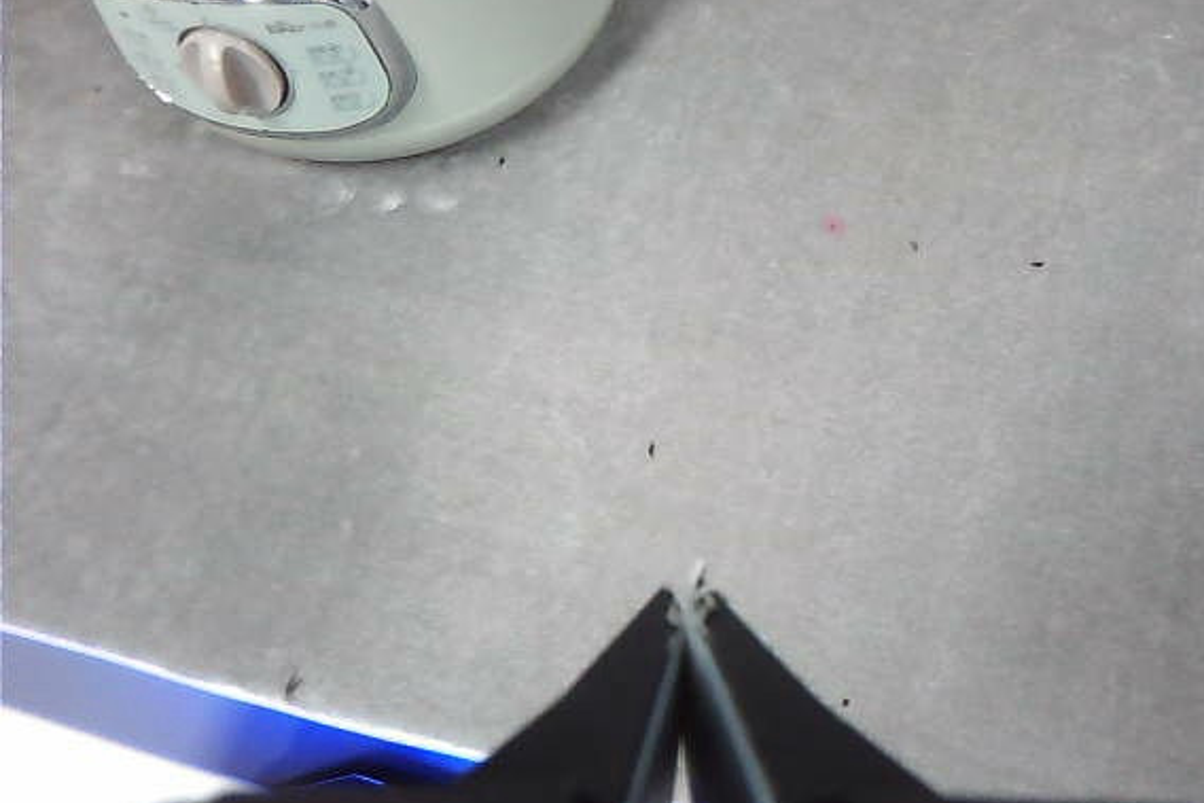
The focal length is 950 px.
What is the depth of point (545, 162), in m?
0.446
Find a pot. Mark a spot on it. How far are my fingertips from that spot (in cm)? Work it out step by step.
Where the fingertips would meet: pixel (694, 609), depth ≈ 13.4 cm
Pot: pixel (384, 24), depth ≈ 35.6 cm
Ahead = object depth − fingertip depth = 35.6 − 13.4 = 22.2 cm
Right of the fingertips ≈ -11.5 cm
Down from the fingertips ≈ -17.5 cm
Total distance = √(ahead² + right² + down²) = √(22.2² + (-11.5)² + (-17.5)²) = 30.5 cm
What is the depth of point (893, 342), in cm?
40.2
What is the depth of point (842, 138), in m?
0.443
